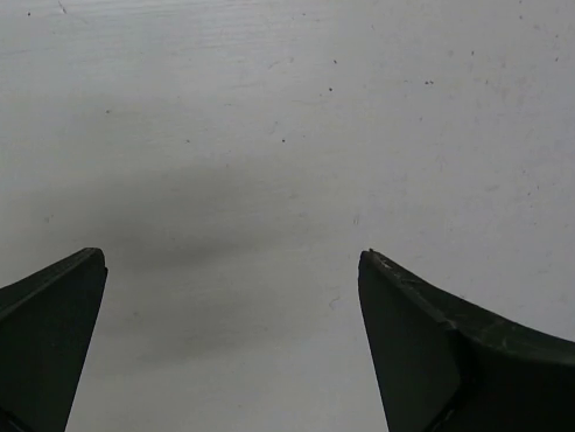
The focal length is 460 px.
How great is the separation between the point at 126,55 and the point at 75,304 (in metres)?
0.170

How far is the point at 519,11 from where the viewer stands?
0.302m

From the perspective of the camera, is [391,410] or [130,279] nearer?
[391,410]

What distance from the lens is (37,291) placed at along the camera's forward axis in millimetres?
100

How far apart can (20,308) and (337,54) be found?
0.236 m

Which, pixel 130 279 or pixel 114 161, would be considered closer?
pixel 114 161

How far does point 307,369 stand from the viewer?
34.6cm

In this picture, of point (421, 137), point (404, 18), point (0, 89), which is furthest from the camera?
point (421, 137)

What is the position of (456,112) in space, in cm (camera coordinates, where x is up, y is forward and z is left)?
(6.8, 31.1, -11.1)

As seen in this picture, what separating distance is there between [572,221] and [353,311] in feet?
0.601

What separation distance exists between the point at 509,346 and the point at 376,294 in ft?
0.192

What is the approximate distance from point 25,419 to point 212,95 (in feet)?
0.673

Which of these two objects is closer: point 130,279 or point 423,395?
point 423,395

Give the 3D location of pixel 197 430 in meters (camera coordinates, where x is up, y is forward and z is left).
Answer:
(-0.159, 0.337, 0.067)

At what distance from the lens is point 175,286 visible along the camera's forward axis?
0.296 m

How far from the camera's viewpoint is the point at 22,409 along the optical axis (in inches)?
3.69

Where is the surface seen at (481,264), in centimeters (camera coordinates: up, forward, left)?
(-3.6, 35.8, -14.5)

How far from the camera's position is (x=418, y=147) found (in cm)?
31.1

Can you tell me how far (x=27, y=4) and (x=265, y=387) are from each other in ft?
0.950

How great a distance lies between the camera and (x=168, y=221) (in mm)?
281

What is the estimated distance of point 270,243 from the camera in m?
0.304

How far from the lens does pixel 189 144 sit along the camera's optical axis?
0.269m

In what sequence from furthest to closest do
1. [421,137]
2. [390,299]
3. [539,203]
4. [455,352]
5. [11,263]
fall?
1. [539,203]
2. [421,137]
3. [11,263]
4. [390,299]
5. [455,352]
